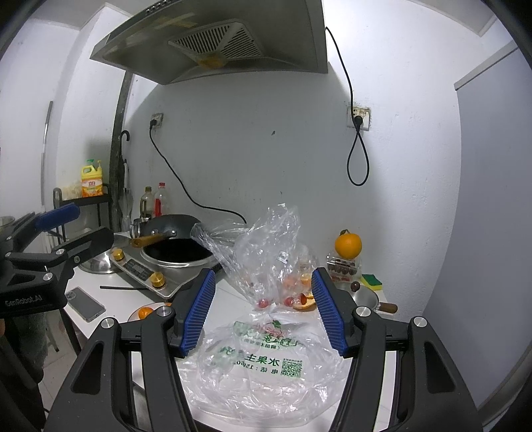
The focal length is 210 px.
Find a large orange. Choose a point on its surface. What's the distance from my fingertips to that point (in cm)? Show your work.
Where the fingertips would meet: pixel (264, 273), depth ≈ 12.9 cm
Large orange: pixel (346, 244), depth ≈ 63.8 cm
Forward = object depth − fingertip depth = 63.8 − 12.9 = 50.9 cm
Right of the fingertips ≈ 27.9 cm
Down from the fingertips ≈ 5.5 cm
Total distance = √(forward² + right² + down²) = √(50.9² + 27.9² + 5.5²) = 58.3 cm
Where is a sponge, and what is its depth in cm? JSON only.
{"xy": [371, 279], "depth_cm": 70.5}
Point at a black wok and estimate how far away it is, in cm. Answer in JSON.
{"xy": [180, 225], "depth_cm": 70.1}
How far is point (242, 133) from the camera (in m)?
0.820
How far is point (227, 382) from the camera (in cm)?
28.5
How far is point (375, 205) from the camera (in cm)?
70.7
